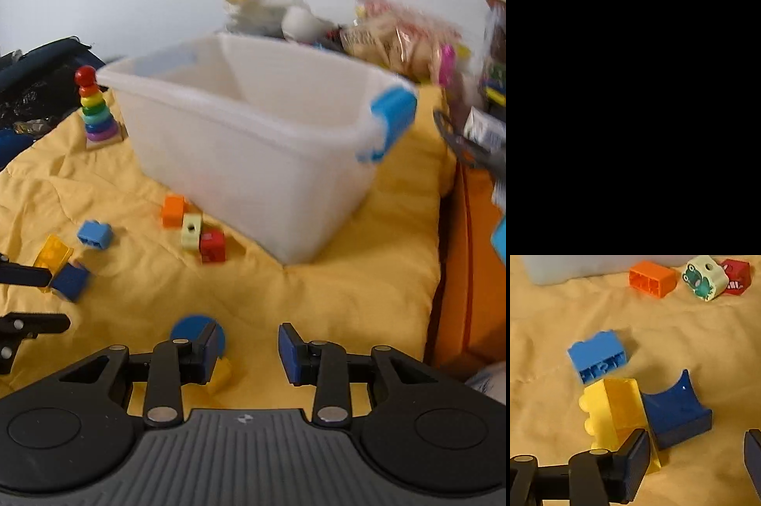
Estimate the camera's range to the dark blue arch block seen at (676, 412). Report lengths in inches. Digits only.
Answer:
6.6
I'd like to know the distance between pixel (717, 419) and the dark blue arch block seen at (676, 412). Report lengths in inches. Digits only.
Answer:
1.0
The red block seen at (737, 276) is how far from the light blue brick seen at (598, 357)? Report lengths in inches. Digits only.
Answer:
4.5
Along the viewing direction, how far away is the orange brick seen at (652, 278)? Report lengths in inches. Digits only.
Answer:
9.1
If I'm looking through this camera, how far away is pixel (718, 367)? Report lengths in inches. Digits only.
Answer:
7.8
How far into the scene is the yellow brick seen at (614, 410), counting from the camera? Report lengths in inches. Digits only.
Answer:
5.8
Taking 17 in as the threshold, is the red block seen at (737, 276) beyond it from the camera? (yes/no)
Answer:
No.
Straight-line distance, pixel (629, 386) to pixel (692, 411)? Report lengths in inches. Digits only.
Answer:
1.4
